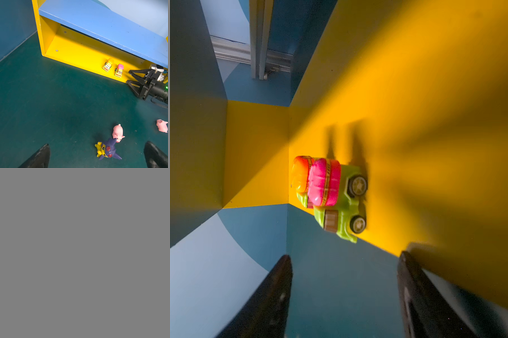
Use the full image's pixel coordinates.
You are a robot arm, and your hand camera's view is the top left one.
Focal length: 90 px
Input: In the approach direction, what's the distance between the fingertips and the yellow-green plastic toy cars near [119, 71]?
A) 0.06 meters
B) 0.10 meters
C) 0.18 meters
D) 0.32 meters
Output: D
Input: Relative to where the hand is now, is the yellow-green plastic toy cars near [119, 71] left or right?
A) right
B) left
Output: A
